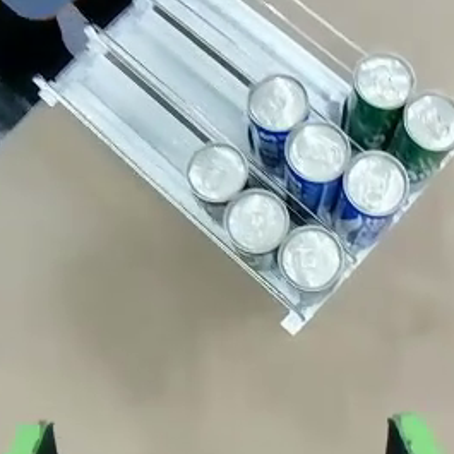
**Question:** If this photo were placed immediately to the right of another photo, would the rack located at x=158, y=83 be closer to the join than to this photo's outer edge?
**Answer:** yes

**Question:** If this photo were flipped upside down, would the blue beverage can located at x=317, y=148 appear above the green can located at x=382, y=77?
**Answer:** yes

